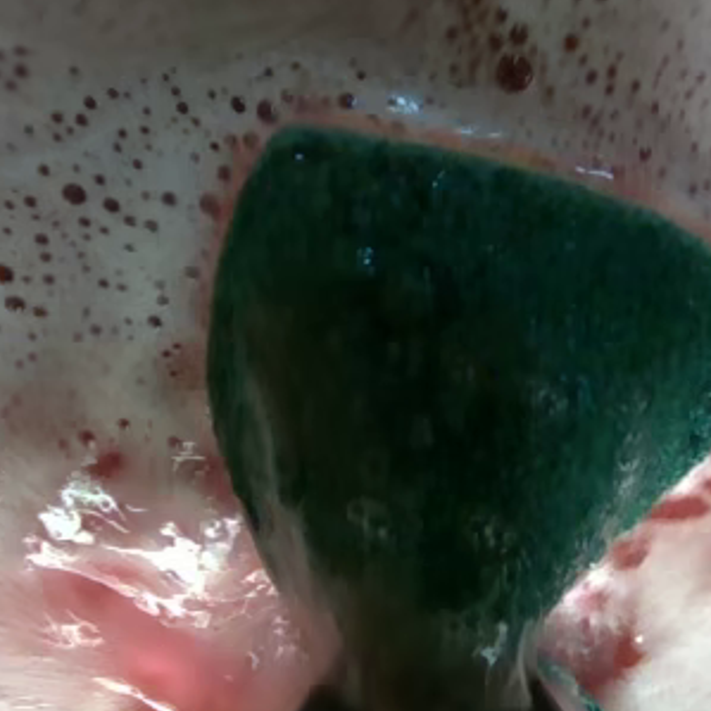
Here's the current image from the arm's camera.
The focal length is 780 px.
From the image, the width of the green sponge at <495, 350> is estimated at 5cm.
